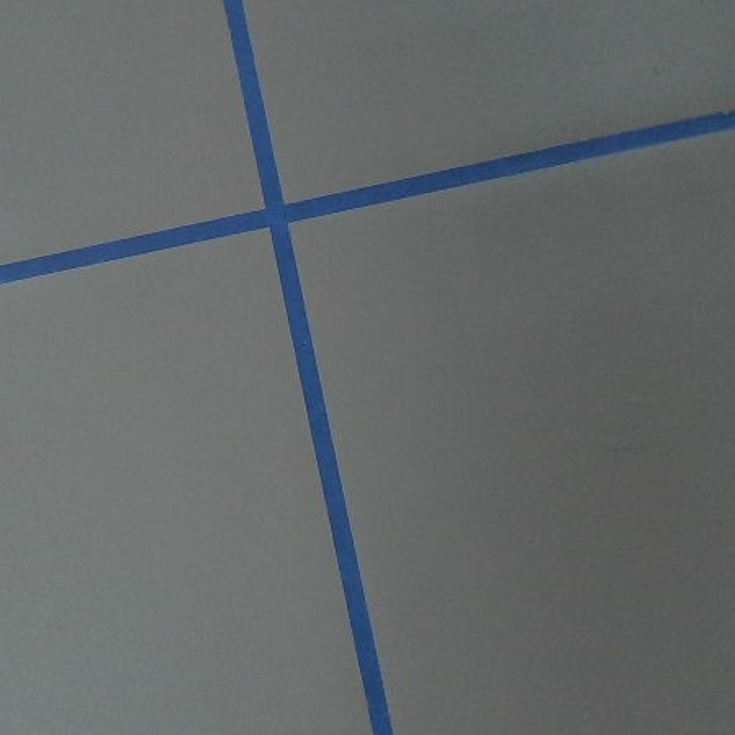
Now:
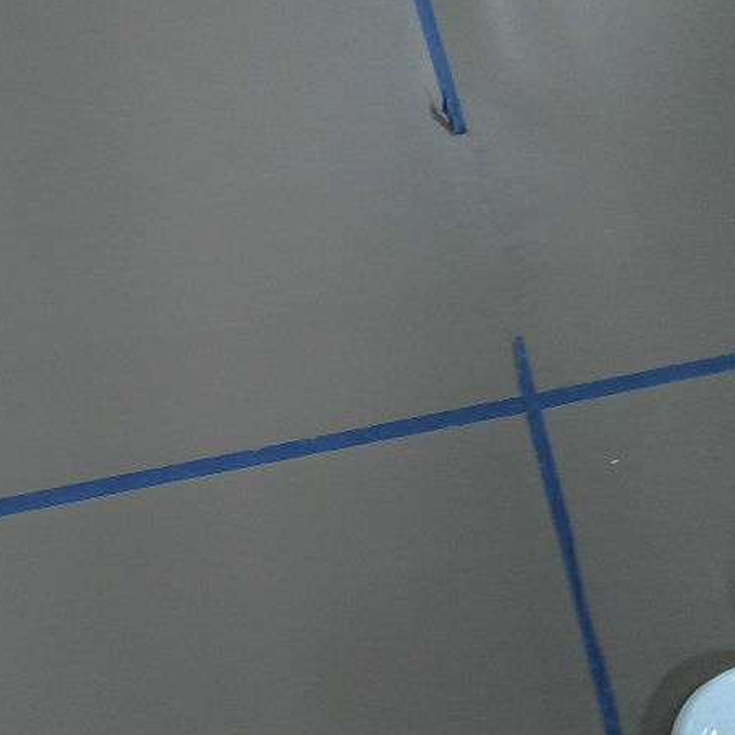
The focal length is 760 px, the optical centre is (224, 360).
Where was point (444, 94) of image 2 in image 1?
out of view
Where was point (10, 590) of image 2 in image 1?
[449, 269]
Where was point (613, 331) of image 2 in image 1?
out of view
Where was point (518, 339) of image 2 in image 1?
out of view
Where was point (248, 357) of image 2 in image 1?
[707, 13]
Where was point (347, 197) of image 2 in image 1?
out of view
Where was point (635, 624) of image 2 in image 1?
out of view
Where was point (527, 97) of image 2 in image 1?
out of view
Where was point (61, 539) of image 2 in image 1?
[501, 216]
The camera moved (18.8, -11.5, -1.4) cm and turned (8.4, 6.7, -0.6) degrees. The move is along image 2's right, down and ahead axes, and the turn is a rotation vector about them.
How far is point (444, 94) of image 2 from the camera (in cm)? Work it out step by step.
In image 1: out of view, so can't triangulate
Depth by eye ≈ 48.9 cm
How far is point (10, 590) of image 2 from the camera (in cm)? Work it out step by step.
In image 1: (449, 269)
Lens distortion: small
Corrected for the turn = (449, 269) rotated by (-8.4, -6.7, 0.6) degrees = (354, 384)
Parallax in x = 354 - 10 = 344 px
Pixels from centre = 354 - 224 = 130 px
Depth = (focal length · move right - pixels from centre · move ahead) / parallax = (760 · 18.8 - 130 · (-1.4)) / 344 = (14288 - (-182)) / 344 = 14470 / 344 = 42.1 cm
